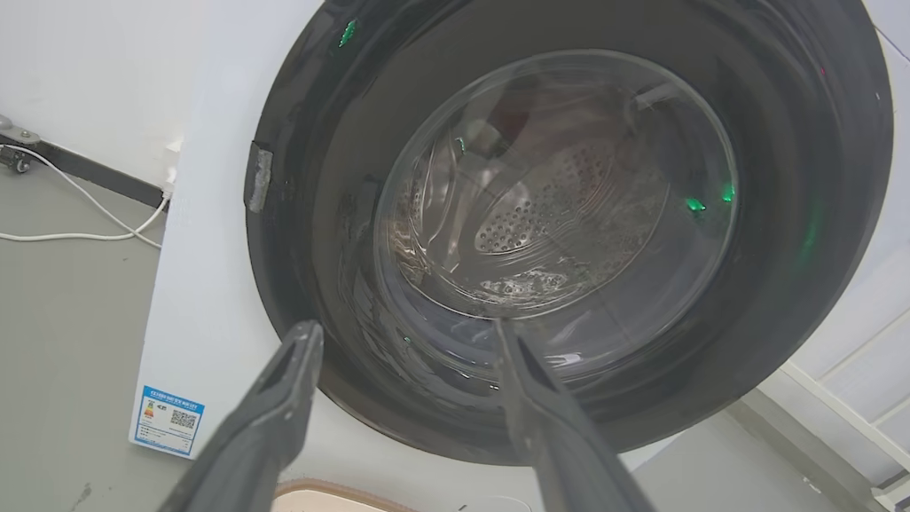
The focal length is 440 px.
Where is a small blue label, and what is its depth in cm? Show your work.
Position in the image: (168, 421)
Opposite edges: (137, 413), (197, 431)
Span in pixels = sqrt((197 - 137)^2 + (431 - 413)^2) = 63 px
Physical span ≈ 7.3 cm
Distance = focal length * physical span / span in pixels = 440 * 7.3 / 63 = 51.0 cm
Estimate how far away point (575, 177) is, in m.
0.394
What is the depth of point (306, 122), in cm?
30.6
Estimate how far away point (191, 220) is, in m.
0.374
